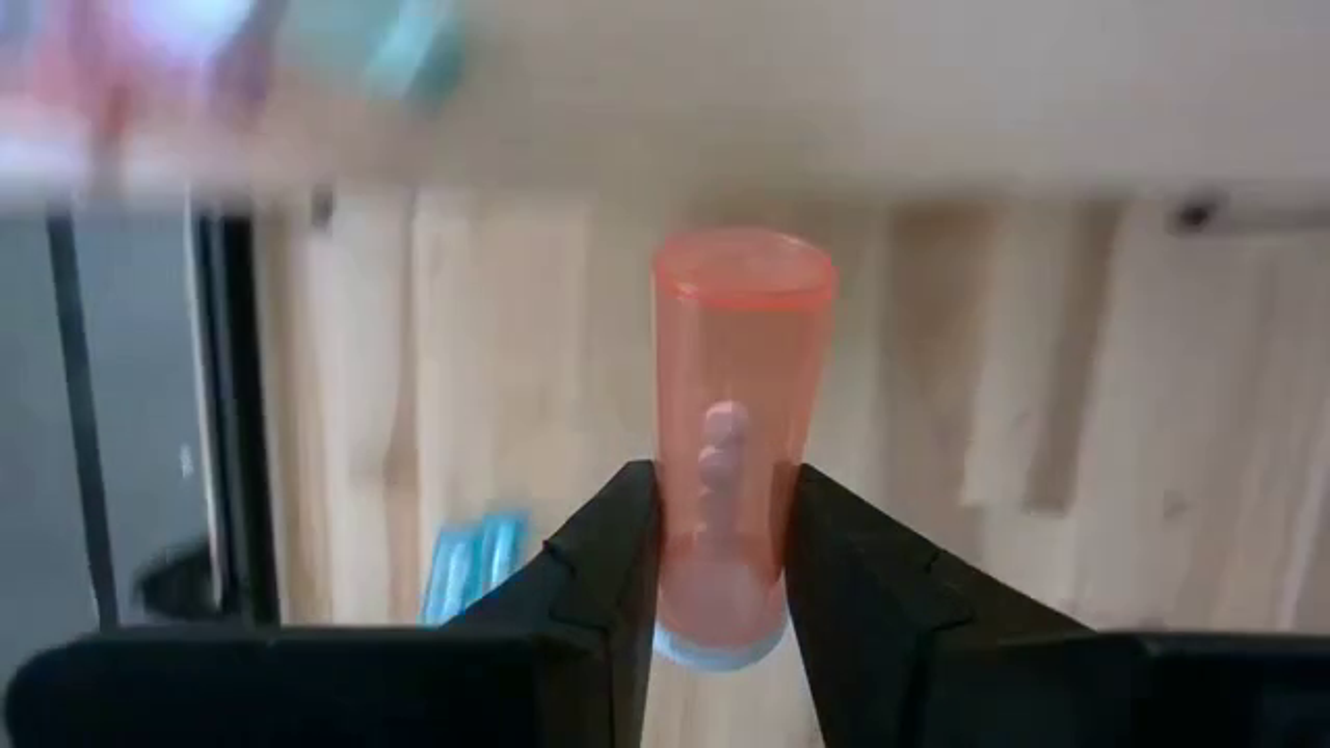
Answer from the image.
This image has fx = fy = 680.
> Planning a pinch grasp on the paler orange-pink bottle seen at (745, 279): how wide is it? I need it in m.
Approximately 0.021 m.
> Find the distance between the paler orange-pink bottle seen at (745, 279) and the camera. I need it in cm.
I'd estimate 8.8 cm.
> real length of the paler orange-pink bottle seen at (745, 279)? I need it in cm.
Roughly 6.6 cm at its longest.
